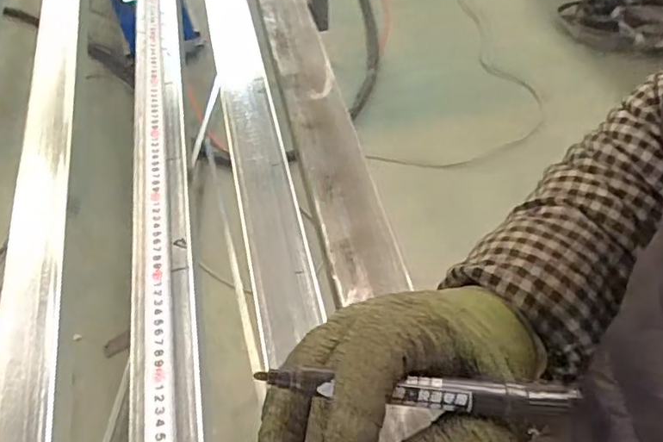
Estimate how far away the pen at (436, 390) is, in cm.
25.7
